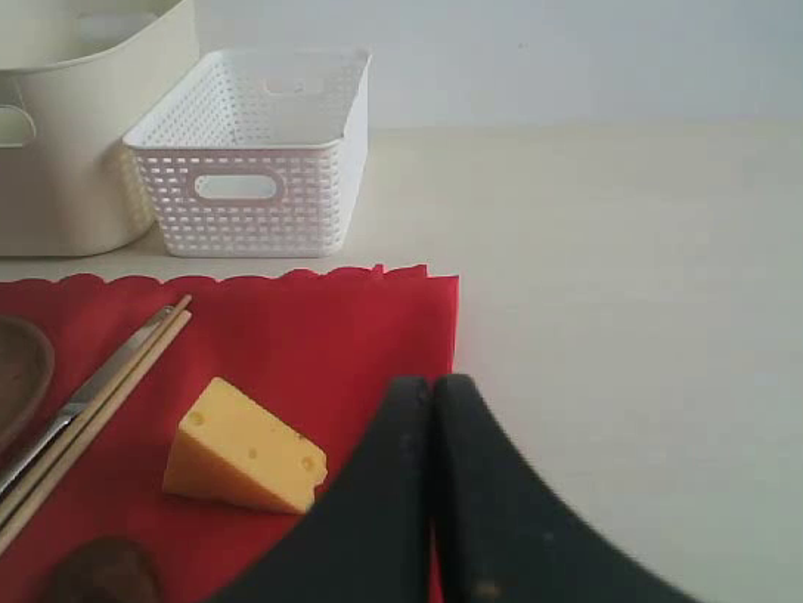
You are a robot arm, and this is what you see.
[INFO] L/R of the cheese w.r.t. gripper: left
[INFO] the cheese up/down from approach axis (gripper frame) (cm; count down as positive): 13.3
